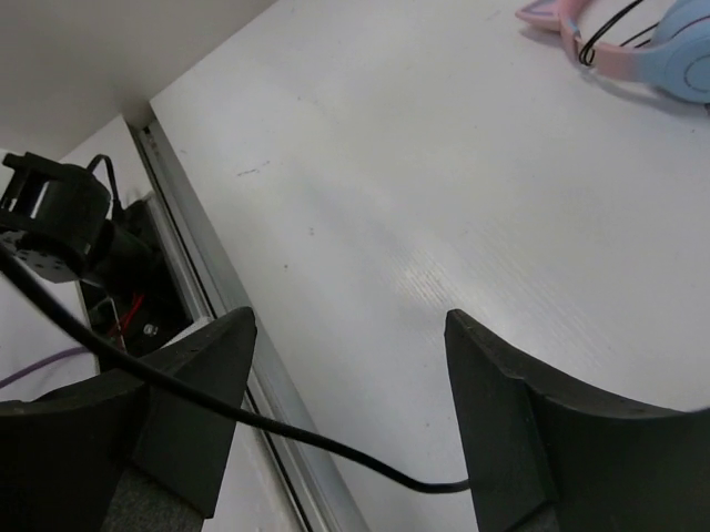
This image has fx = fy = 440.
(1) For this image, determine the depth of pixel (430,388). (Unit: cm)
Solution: 30.7 cm
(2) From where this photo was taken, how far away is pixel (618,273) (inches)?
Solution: 11.7 in
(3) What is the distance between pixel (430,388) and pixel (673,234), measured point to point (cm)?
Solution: 19.8 cm
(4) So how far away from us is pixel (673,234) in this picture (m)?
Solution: 0.296 m
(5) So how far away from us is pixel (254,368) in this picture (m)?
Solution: 0.367 m
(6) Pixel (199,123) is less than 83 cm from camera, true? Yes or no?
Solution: Yes
